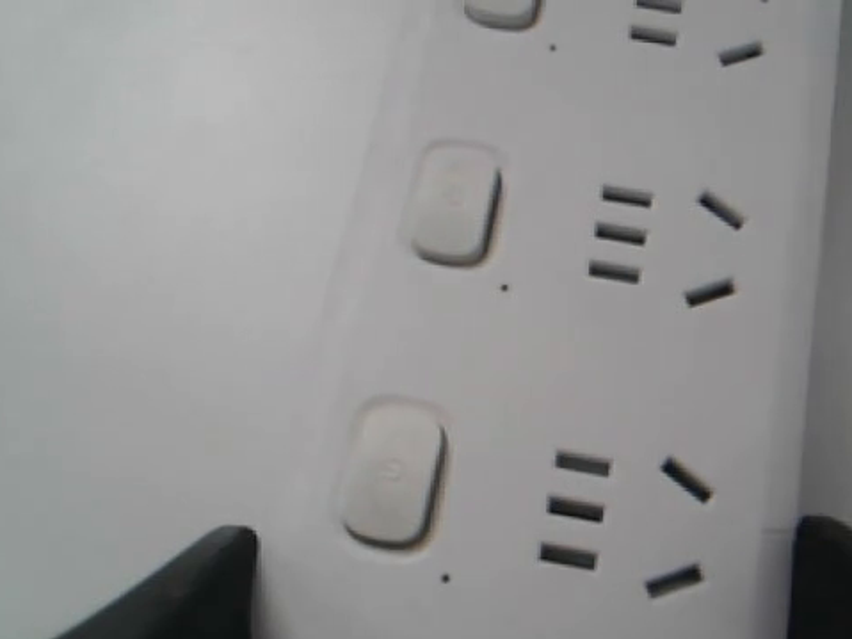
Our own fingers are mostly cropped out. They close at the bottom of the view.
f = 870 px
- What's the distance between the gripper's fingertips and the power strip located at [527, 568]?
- 1.2 cm
